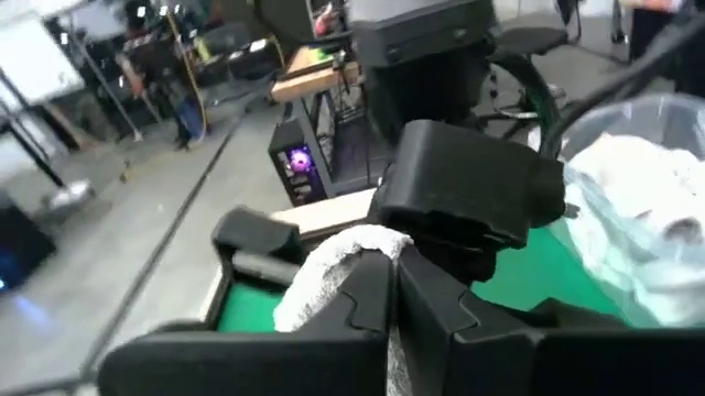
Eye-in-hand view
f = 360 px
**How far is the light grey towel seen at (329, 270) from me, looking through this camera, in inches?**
4.3 inches.

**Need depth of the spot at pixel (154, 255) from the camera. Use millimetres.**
2534 millimetres or so.

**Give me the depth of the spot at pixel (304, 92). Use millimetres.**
Depth: 1825 millimetres.

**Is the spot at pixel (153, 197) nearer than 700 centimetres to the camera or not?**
yes

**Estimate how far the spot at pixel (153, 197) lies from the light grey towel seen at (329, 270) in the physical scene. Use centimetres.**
386.8 centimetres

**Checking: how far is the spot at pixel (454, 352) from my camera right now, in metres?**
It's 0.056 metres away.

